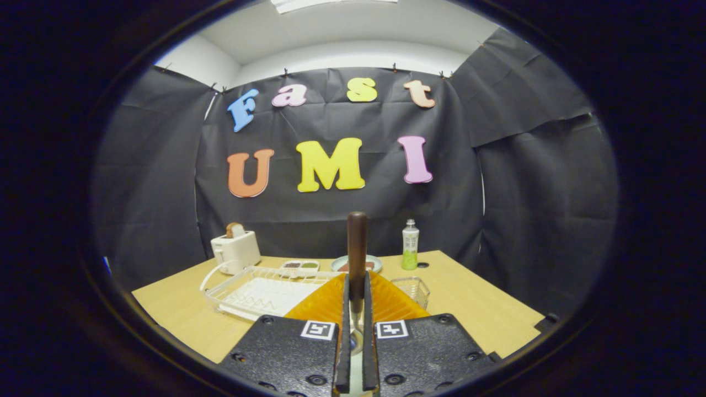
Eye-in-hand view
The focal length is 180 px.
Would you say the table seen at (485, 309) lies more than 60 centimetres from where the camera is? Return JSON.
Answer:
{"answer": false}
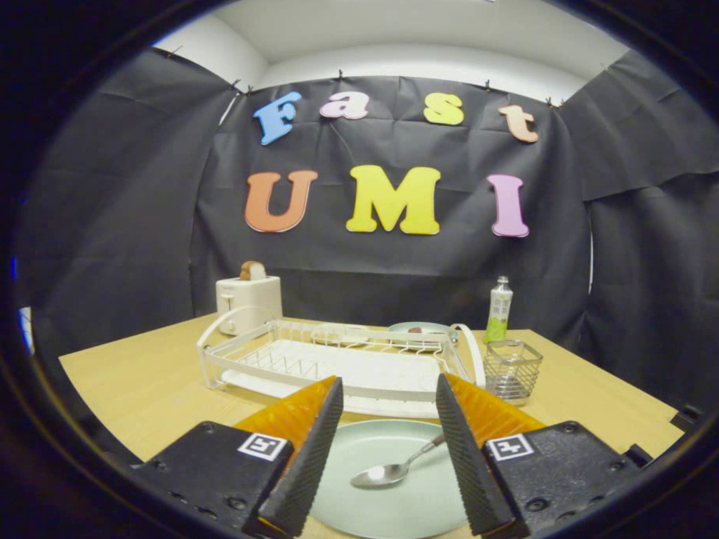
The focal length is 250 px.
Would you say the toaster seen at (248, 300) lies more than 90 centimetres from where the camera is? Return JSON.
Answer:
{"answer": false}
